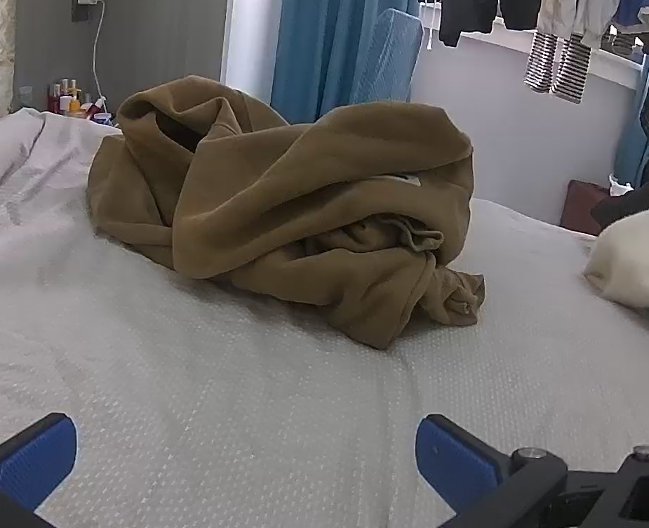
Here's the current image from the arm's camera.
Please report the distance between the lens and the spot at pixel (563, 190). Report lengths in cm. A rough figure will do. Around 240 cm.
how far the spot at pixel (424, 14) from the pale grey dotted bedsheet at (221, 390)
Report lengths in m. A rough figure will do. Best guess: 2.06 m.
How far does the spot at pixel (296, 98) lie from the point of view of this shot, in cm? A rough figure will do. Maybe 218 cm.
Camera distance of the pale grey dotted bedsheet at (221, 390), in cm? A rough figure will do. Maybe 38 cm.
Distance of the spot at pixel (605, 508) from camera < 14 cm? Yes
